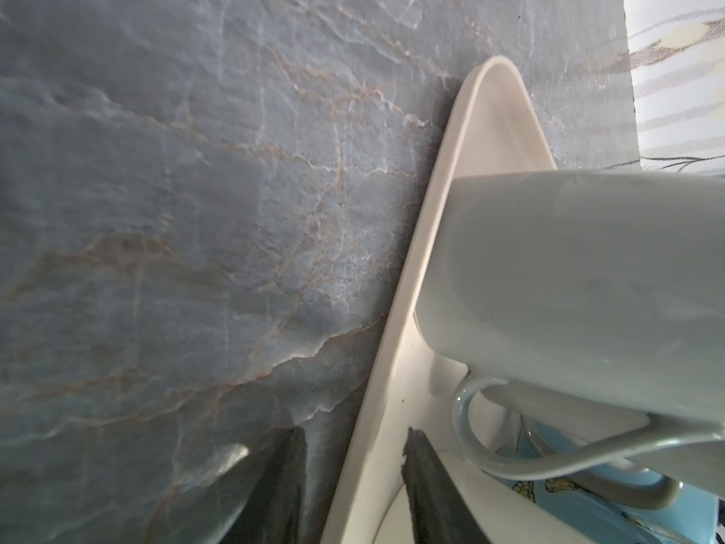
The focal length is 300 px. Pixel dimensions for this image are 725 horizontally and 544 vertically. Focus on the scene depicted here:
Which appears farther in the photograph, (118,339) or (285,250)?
(285,250)

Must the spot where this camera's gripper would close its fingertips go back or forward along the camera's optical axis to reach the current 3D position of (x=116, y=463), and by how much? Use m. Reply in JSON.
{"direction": "back", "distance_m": 0.029}

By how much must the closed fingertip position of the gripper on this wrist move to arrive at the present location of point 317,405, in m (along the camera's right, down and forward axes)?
(-0.013, -0.007, 0.009)

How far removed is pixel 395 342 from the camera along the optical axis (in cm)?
11.0

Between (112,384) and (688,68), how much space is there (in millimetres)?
741

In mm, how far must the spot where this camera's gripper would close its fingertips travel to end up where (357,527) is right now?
51

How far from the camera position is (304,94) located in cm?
8.7

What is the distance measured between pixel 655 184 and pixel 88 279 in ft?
0.468

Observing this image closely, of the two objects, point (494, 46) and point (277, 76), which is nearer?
point (277, 76)

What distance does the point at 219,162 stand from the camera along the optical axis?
0.073 m

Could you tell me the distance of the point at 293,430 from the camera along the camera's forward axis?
0.291 feet

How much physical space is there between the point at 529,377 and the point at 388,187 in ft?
0.267

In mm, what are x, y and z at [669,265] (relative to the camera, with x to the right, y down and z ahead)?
(79, -2, 79)

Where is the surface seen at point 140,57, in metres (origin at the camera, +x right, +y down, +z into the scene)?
(-0.045, -0.041, 0.061)

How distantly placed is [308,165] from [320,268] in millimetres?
30

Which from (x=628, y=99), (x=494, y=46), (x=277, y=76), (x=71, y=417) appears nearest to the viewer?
(x=71, y=417)

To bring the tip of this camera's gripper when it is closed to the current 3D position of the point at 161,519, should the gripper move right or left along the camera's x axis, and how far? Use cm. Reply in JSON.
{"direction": "left", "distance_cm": 4.6}

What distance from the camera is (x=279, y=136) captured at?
0.273 ft

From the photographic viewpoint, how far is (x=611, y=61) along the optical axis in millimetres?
348

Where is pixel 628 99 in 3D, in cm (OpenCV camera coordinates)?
(39.4, -23.9, 45.4)

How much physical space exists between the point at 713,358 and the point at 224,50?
0.136 metres

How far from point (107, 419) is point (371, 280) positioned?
81mm

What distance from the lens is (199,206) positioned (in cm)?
7.1

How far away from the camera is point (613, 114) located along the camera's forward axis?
1.275 ft

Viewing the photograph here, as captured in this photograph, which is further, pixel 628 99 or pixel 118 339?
pixel 628 99

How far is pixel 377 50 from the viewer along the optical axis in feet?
0.343

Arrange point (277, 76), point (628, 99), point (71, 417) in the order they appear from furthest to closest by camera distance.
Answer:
1. point (628, 99)
2. point (277, 76)
3. point (71, 417)
